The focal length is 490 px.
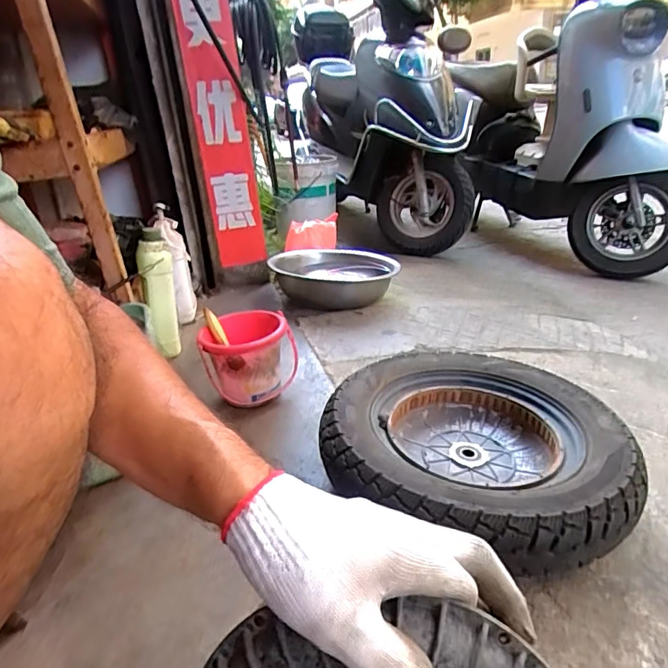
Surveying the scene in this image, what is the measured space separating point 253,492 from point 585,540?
0.39 m

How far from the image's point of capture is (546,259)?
7.492ft

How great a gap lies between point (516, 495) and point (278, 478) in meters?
0.35

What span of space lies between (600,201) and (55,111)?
2.01 m

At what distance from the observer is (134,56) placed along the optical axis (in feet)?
4.54

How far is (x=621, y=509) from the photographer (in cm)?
51.4

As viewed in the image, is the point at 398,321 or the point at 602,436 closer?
the point at 602,436

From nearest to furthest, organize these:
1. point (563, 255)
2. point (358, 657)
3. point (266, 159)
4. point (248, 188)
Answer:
1. point (358, 657)
2. point (248, 188)
3. point (266, 159)
4. point (563, 255)

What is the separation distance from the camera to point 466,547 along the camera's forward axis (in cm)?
28.0

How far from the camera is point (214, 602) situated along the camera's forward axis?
0.53m

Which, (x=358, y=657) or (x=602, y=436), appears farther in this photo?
(x=602, y=436)

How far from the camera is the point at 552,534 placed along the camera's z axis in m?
0.48

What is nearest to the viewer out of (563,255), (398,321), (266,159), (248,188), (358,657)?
(358,657)

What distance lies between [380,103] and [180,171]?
3.301ft

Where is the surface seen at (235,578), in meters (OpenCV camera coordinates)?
(-0.114, 0.281, 0.564)

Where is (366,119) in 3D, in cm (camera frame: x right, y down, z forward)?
(15.2, -101.3, 231.2)

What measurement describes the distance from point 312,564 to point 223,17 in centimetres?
145.9

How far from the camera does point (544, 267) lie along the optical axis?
2225 mm

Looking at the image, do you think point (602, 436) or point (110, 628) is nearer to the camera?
point (110, 628)

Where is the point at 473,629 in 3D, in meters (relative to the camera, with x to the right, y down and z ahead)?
(0.073, 0.155, 0.257)

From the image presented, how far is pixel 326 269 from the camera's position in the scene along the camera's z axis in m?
1.57

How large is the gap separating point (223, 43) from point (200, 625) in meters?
1.36

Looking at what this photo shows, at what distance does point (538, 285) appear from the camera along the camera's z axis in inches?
79.50
